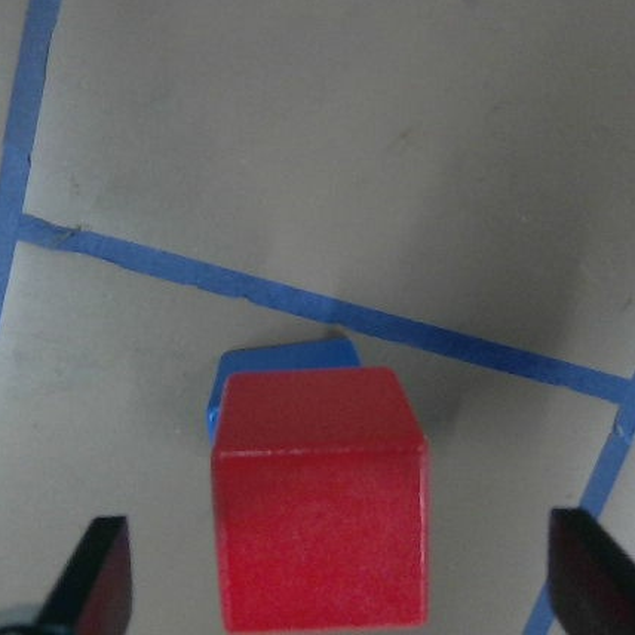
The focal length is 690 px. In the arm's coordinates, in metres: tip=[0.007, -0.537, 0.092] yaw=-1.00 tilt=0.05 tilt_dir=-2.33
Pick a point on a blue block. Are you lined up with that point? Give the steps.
Blue block: pixel (318, 353)
Going straight down, the gripper lands at: (334, 527)
Error right in the picture: about 0.002 m
Error up in the picture: about 0.019 m
Picture right, in the arm's axes = (cos(yaw), sin(yaw)) = (cos(-1.00), sin(-1.00)) = (0.540, -0.841)
Picture up, in the arm's axes = (-sin(yaw), cos(yaw)) = (0.841, 0.540)
Move = error right * picture right + error up * picture up = 0.002 * (0.540, -0.841) + 0.019 * (0.841, 0.540) = (0.017, 0.009) m
Target = tip + move = (0.007, -0.537) + (0.017, 0.009) = (0.024, -0.528) m
Length of the move = sqrt(0.017^2 + 0.009^2) = 0.019 m
Lined up (within 0.02 m)? 0.019 < 0.02, so yes
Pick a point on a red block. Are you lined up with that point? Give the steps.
Red block: pixel (321, 453)
Going straight down, the gripper lands at: (334, 527)
Error right in the picture: about -0.003 m
Error up in the picture: about 0.018 m
Picture right, in the arm's axes = (cos(yaw), sin(yaw)) = (cos(-1.00), sin(-1.00)) = (0.540, -0.841)
Picture up, in the arm's axes = (-sin(yaw), cos(yaw)) = (0.841, 0.540)
Move = error right * picture right + error up * picture up = -0.003 * (0.540, -0.841) + 0.018 * (0.841, 0.540) = (0.014, 0.012) m
Target = tip + move = (0.007, -0.537) + (0.014, 0.012) = (0.021, -0.525) m
Length of the move = sqrt(0.014^2 + 0.012^2) = 0.018 m
Lined up (within 0.02 m)? 0.018 < 0.02, so yes
